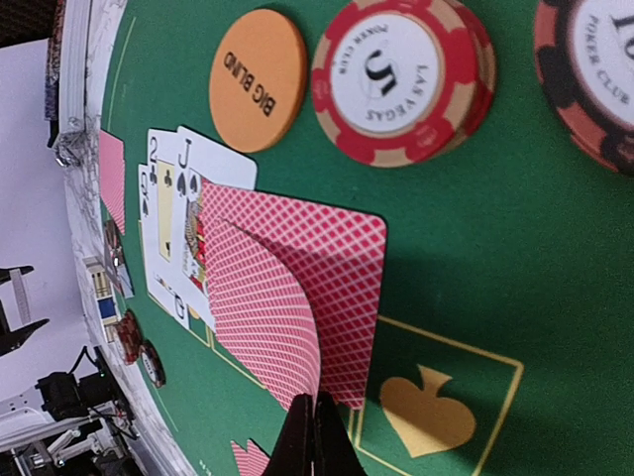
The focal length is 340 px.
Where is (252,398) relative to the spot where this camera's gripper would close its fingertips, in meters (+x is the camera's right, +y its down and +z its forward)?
(-0.028, 0.024, 0.053)

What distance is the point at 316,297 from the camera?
0.340 feet

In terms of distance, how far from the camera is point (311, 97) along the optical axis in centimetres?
9.1

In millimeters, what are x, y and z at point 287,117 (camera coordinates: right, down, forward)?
(-6, -34, 94)

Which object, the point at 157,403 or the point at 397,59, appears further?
the point at 157,403

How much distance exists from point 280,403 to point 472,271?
9.6 centimetres

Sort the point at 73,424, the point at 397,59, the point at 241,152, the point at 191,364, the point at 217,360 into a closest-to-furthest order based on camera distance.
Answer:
the point at 397,59 → the point at 241,152 → the point at 217,360 → the point at 191,364 → the point at 73,424

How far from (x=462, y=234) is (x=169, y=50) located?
0.530 ft

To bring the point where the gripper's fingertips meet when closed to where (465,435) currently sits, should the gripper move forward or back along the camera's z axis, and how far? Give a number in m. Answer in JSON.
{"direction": "back", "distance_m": 0.020}

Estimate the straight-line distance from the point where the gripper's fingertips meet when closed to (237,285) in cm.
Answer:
5.8

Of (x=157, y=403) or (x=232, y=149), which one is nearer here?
(x=232, y=149)

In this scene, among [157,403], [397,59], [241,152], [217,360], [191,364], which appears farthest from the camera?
[157,403]

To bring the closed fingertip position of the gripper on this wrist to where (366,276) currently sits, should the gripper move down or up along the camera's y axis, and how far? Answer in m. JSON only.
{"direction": "up", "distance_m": 0.041}

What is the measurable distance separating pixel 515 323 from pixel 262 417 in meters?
0.125

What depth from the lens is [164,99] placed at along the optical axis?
157 millimetres

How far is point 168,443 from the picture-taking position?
0.329m

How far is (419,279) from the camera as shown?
7.8cm

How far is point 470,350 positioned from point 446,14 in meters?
0.072

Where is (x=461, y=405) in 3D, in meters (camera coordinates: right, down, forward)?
(0.039, 0.043, 0.074)

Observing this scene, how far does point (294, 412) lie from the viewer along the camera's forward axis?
0.080m

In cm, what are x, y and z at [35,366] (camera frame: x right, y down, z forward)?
(-66.8, 31.9, 60.5)

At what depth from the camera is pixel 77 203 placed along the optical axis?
0.446 m

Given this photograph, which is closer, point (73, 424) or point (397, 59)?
point (397, 59)

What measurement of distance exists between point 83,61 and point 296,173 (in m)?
0.393

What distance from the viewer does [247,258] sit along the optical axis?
122 mm

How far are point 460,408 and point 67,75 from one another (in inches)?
18.02

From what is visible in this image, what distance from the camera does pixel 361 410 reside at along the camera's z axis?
0.099m
